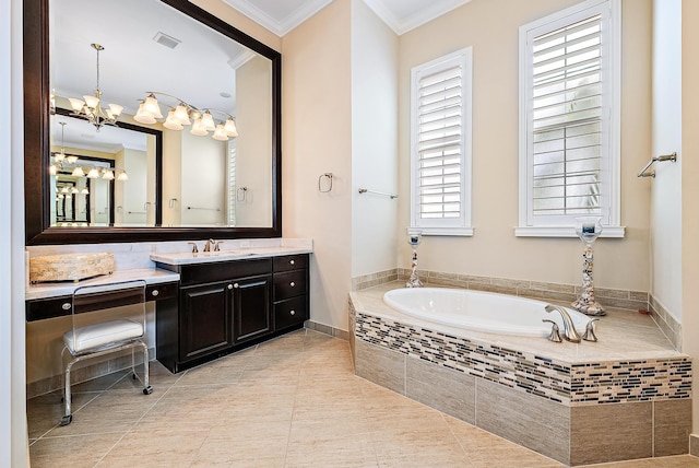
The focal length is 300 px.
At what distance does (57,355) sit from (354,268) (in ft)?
6.90

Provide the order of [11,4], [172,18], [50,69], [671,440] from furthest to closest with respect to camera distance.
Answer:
[172,18], [50,69], [671,440], [11,4]

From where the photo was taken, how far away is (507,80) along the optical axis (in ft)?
8.16

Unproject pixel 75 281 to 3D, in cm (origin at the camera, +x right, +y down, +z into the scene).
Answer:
(-154, 27, 168)

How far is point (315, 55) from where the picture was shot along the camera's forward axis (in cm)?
288

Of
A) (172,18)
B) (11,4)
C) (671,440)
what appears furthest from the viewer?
(172,18)

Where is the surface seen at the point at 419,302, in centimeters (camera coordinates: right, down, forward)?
(60, 59, 255)

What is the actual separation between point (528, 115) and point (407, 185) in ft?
3.85

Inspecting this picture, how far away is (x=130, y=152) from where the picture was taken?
2.22 metres

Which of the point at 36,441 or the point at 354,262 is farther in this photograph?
the point at 354,262

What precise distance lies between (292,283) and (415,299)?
1.15 meters

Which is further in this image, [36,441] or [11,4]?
[36,441]

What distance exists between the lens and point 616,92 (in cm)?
204

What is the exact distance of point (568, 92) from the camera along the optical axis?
2215 mm

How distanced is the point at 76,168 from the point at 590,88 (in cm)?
358

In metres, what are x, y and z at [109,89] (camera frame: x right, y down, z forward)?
(-1.68, -1.02, 2.09)

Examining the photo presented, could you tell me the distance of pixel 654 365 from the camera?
131 centimetres

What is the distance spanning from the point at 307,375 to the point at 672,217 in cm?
228

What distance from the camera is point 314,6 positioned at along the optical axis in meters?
2.80

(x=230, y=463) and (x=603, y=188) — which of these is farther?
(x=603, y=188)

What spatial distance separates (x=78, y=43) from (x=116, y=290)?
5.36ft

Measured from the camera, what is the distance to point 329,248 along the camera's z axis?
2.81 m

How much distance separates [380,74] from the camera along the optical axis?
2.92m
